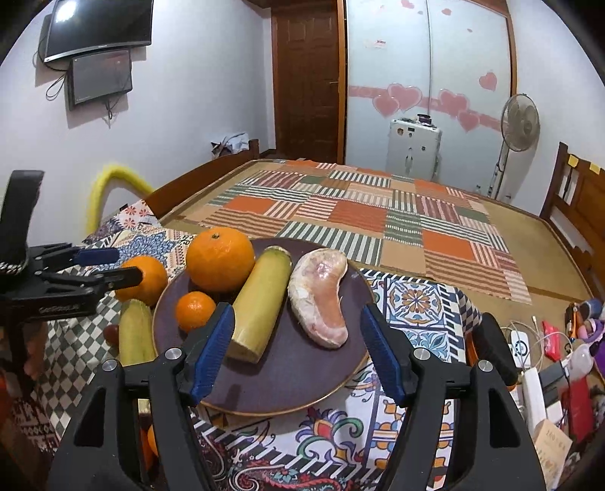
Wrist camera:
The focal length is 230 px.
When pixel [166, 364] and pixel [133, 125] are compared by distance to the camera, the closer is pixel [166, 364].
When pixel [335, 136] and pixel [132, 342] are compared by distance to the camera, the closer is pixel [132, 342].
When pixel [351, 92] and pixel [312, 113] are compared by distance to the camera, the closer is pixel [351, 92].
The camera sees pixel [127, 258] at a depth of 288 mm.
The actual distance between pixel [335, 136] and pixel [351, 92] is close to 784 mm.
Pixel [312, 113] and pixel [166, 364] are 2749 mm apart.
